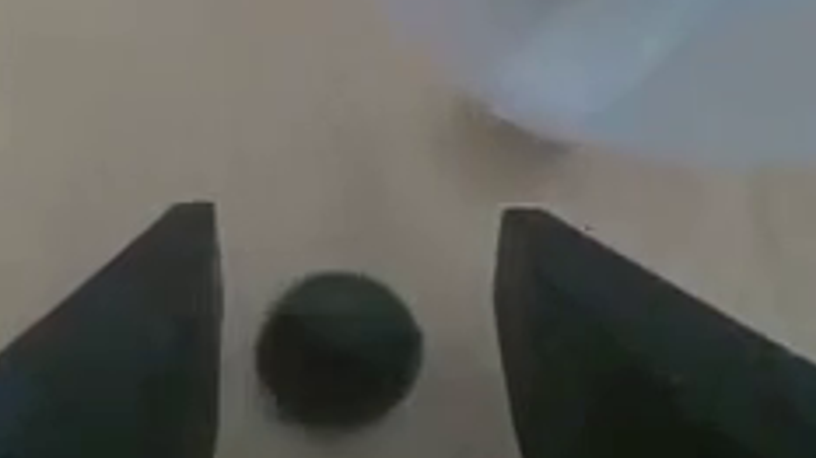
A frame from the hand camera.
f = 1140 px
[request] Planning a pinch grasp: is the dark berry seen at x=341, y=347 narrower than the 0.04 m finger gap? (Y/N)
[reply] Y
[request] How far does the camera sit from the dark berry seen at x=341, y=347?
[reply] 0.118 m
